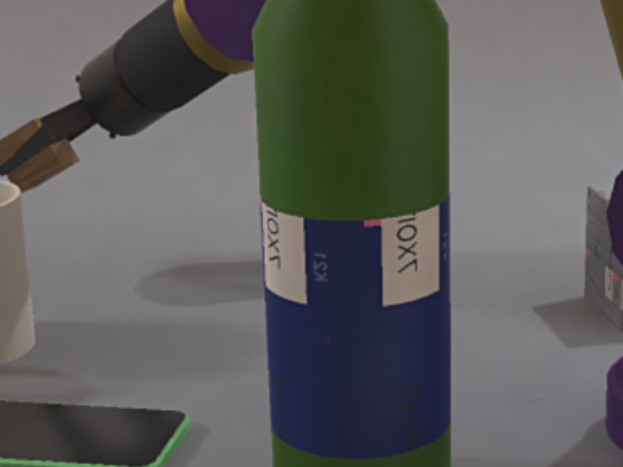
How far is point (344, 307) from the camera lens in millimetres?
658

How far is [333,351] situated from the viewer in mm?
665

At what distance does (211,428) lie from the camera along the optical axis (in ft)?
2.656

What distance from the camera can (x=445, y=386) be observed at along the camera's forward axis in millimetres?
696

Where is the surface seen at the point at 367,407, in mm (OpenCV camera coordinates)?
(26, 79, 672)

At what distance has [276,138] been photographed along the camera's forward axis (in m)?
0.650

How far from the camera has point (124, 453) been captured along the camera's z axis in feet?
2.516

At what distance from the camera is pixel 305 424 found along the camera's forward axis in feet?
2.244

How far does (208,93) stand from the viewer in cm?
162.0

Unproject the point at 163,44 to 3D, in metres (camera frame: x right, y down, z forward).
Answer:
(-0.088, -0.112, 0.884)

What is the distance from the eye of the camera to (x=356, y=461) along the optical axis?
0.681 m
